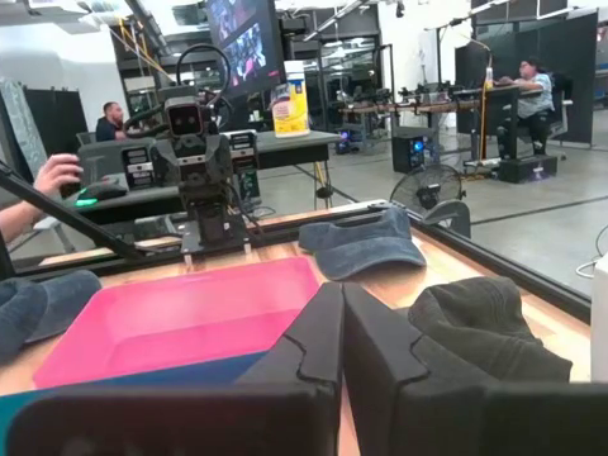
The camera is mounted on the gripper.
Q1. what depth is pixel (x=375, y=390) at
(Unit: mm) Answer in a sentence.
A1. The depth of pixel (x=375, y=390) is 73 mm.

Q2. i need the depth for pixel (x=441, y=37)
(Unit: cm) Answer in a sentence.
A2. Pixel (x=441, y=37) has a depth from the camera of 492.1 cm.

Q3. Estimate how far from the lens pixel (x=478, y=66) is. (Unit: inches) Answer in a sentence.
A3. The camera is separated from pixel (x=478, y=66) by 156.8 in.

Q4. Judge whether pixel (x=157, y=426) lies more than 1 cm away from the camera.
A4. yes

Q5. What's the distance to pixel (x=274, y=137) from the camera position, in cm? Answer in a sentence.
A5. Along the camera's viewing axis, pixel (x=274, y=137) is 124.1 cm out.

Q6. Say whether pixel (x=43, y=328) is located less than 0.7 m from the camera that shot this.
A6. yes

